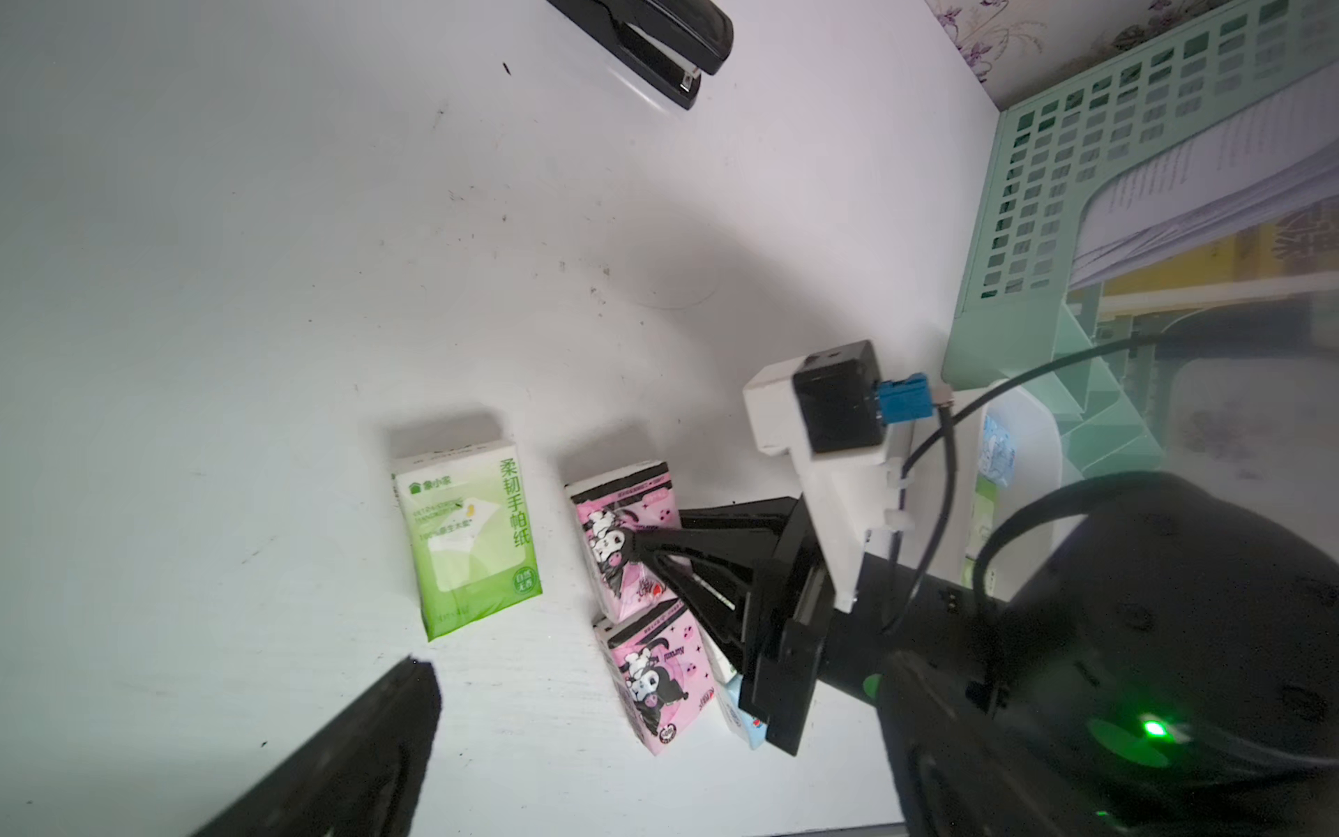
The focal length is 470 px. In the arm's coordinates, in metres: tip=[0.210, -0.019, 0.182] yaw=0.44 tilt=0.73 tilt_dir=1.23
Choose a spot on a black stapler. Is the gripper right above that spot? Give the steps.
Black stapler: pixel (639, 27)
Where the gripper would land: (495, 536)
Offset right in the picture: about 0.077 m
Offset up in the picture: about 0.257 m
Picture right, in the arm's axes = (cos(yaw), sin(yaw)) = (cos(0.44), sin(0.44)) = (0.905, 0.426)
Picture up, in the arm's axes = (-sin(yaw), cos(yaw)) = (-0.426, 0.905)
Move = offset right * picture right + offset up * picture up = 0.077 * (0.905, 0.426) + 0.257 * (-0.426, 0.905) = (-0.040, 0.265) m
Goal = tip + move = (0.210, -0.019) + (-0.040, 0.265) = (0.170, 0.246) m
Distance to move = sqrt((-0.040)^2 + 0.265^2) = 0.268 m
Lined up (within 0.02 m)? 0.268 >= 0.02, so no
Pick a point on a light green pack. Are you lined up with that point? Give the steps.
Light green pack: pixel (457, 489)
Where the gripper would land: (495, 536)
Offset right in the picture: about -0.017 m
Offset up in the picture: about 0.021 m
Picture right, in the arm's axes = (cos(yaw), sin(yaw)) = (cos(0.44), sin(0.44)) = (0.905, 0.426)
Picture up, in the arm's axes = (-sin(yaw), cos(yaw)) = (-0.426, 0.905)
Move = offset right * picture right + offset up * picture up = -0.017 * (0.905, 0.426) + 0.021 * (-0.426, 0.905) = (-0.024, 0.012) m
Goal = tip + move = (0.210, -0.019) + (-0.024, 0.012) = (0.186, -0.007) m
Distance to move = sqrt((-0.024)^2 + 0.012^2) = 0.027 m
Lined up (within 0.02 m)? 0.027 >= 0.02, so no
